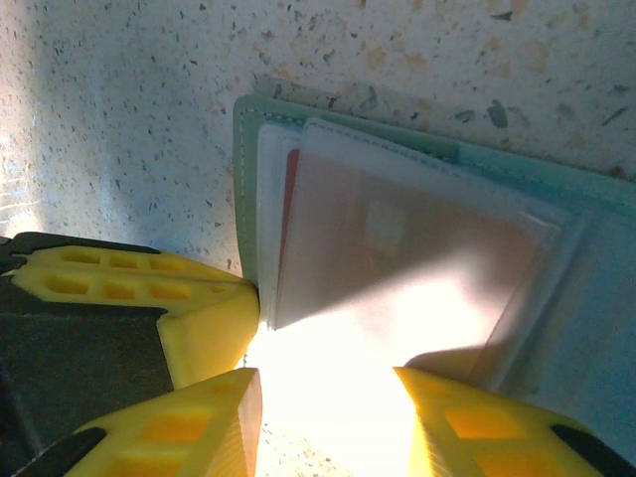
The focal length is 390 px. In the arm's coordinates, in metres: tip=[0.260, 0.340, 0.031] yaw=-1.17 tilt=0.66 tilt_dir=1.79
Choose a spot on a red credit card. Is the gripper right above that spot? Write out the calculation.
Red credit card: pixel (289, 190)
Spot straight below the gripper: (348, 365)
Offset right in the picture ≈ -0.017 m
Offset up in the picture ≈ 0.045 m
Picture right, in the arm's axes = (cos(yaw), sin(yaw)) = (cos(-1.17), sin(-1.17)) = (0.390, -0.921)
Picture up, in the arm's axes = (-sin(yaw), cos(yaw)) = (0.921, 0.390)
Move = offset right × picture right + offset up × picture up = -0.017 × (0.390, -0.921) + 0.045 × (0.921, 0.390) = (0.035, 0.033) m
Target = tip + move = (0.260, 0.340) + (0.035, 0.033) = (0.295, 0.373) m
Distance to move = √(0.035² + 0.033²) = 0.048 m
Lined up (within 0.02 m)? 0.048 ≥ 0.02, so no
